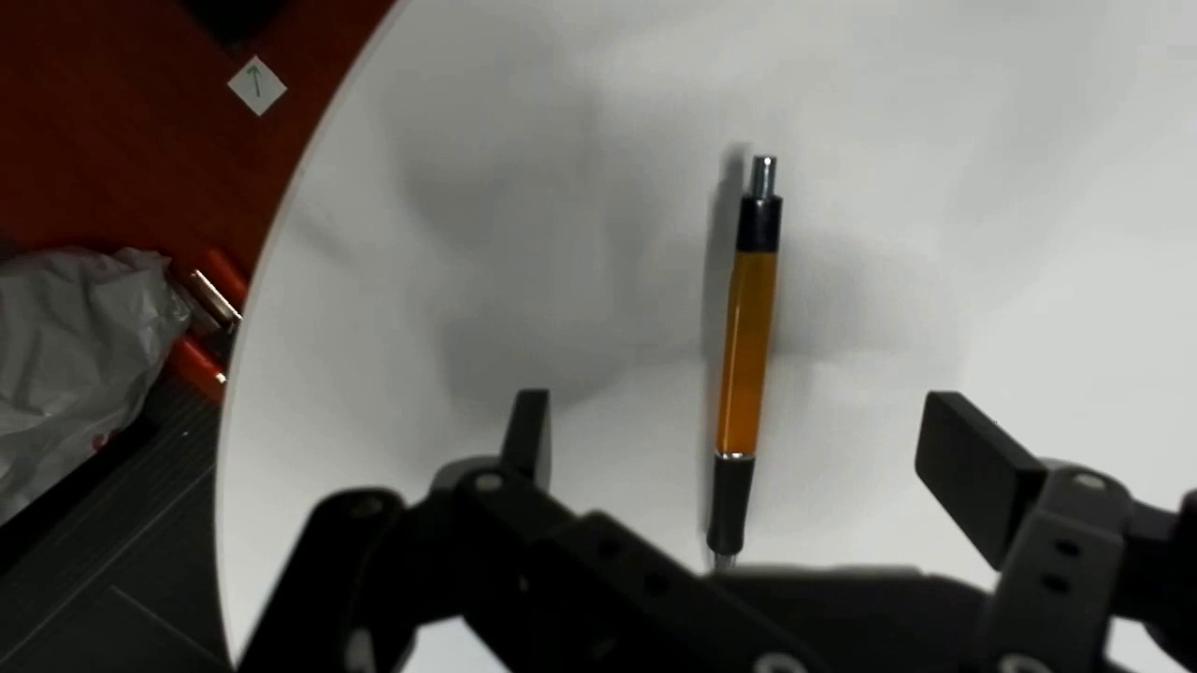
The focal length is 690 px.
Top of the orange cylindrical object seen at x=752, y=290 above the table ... 2.0 centimeters
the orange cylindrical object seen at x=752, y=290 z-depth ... 17.2 centimeters
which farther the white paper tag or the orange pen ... The white paper tag
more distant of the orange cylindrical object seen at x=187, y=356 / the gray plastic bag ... The orange cylindrical object
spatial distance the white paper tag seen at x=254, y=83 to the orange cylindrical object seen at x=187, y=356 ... 37.7 centimeters
